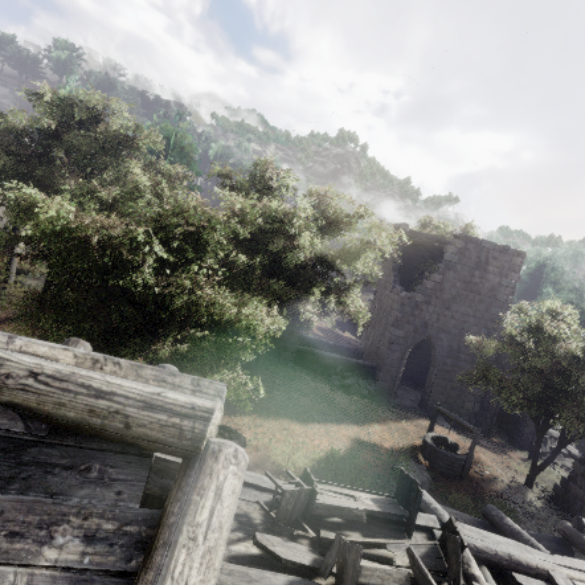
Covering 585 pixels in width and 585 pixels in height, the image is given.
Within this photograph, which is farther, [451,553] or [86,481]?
[451,553]

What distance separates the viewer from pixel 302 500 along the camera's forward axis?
736cm

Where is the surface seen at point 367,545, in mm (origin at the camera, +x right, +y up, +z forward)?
(1281, -4236, 7030)

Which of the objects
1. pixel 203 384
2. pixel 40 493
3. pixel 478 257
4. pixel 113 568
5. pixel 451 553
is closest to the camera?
pixel 113 568

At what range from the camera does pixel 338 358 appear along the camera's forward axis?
2320 cm

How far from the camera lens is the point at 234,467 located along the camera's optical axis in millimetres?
3137

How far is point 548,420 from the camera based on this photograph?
1580 centimetres

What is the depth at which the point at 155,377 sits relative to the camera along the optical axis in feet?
12.6

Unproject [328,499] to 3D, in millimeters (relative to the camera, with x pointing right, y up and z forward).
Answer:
(710, -3815, 7811)

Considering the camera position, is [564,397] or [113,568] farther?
[564,397]

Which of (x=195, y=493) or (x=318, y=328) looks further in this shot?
(x=318, y=328)

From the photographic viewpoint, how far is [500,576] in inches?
326

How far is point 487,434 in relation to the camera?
946 inches

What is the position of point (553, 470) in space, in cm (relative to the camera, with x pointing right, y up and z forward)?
(1445, -984, 2202)

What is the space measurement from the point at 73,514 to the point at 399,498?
24.1 feet

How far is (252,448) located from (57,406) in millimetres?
11049

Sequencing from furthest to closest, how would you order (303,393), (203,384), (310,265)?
(303,393) → (310,265) → (203,384)

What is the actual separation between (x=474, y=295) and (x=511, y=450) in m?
8.98

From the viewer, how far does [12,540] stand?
2717 mm

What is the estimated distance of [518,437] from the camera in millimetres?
24117

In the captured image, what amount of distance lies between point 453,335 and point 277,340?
9.43 meters

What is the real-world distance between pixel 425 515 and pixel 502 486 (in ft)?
30.6

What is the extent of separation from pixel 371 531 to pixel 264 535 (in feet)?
7.79
